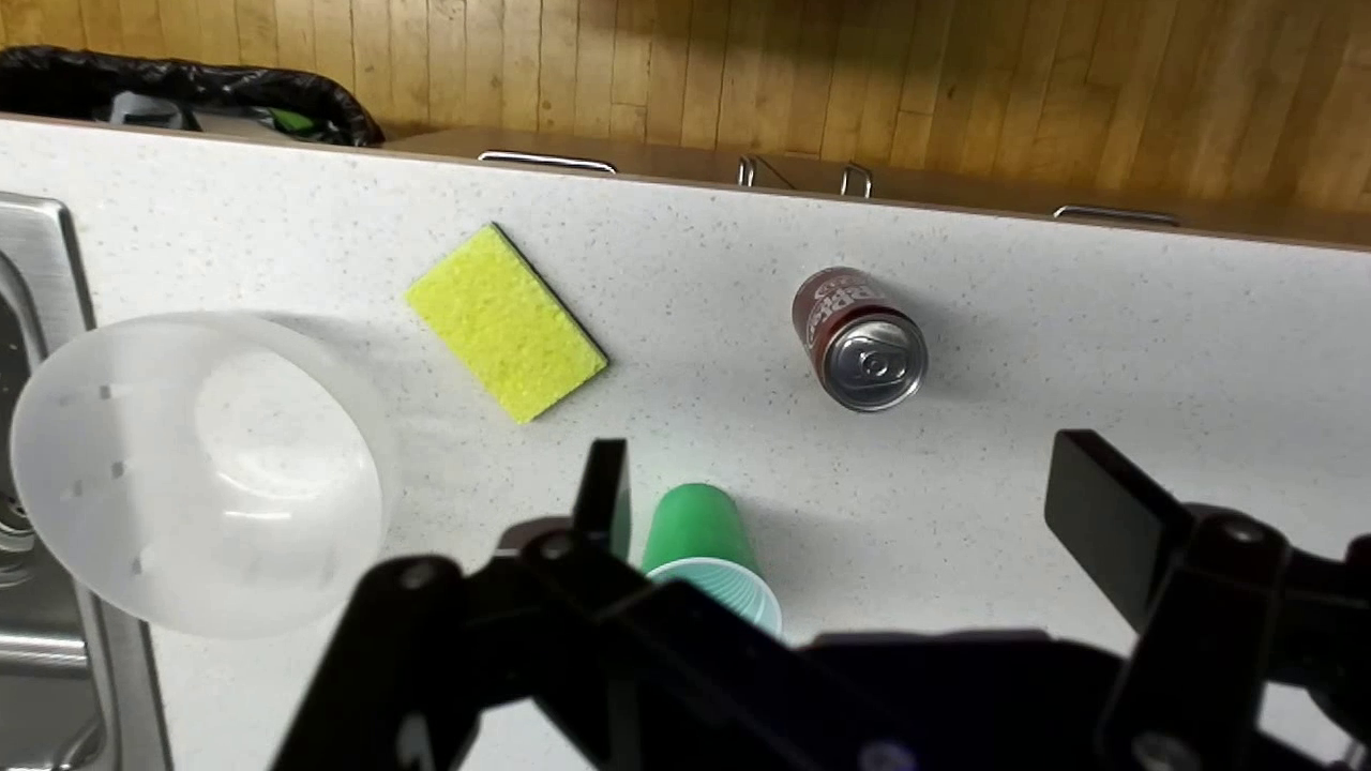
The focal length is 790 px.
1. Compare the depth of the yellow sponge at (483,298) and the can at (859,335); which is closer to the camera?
the can
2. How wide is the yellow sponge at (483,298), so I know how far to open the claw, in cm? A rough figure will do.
7 cm
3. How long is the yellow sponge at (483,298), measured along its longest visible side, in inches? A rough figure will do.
4 in
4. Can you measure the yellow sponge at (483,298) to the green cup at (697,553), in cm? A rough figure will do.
20 cm
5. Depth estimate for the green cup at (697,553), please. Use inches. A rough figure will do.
16 in
